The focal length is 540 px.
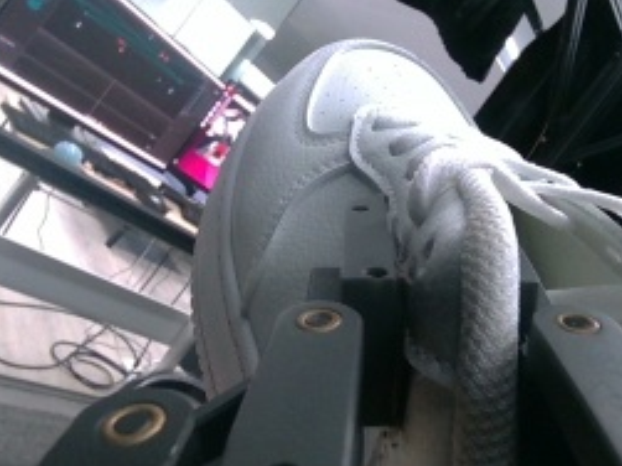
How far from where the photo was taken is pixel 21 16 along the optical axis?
4.627ft

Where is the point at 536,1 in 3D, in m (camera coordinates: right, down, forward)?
(0.847, -0.872, 1.955)

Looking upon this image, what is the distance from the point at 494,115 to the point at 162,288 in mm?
1417

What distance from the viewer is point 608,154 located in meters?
1.715

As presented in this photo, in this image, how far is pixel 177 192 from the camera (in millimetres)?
1821

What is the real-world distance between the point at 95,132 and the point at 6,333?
853 mm

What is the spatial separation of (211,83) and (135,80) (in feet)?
0.797

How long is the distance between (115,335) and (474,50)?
188.9 centimetres

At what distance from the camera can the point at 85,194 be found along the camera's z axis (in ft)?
3.553

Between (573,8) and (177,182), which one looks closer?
(573,8)

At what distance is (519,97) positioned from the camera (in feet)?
5.702

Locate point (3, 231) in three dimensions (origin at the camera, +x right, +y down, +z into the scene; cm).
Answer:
(-87.0, -0.1, 166.2)

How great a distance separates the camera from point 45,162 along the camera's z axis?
103.0cm

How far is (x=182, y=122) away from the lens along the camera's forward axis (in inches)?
71.08

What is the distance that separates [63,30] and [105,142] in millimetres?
335

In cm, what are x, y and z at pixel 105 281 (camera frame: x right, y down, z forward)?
(-67.4, 16.3, 188.2)

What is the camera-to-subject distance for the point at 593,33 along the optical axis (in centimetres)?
167.0

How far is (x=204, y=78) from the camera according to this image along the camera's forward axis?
1.768 m

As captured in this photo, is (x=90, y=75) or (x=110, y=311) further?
(x=110, y=311)

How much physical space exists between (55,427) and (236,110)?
115.3cm

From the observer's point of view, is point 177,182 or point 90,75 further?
point 177,182
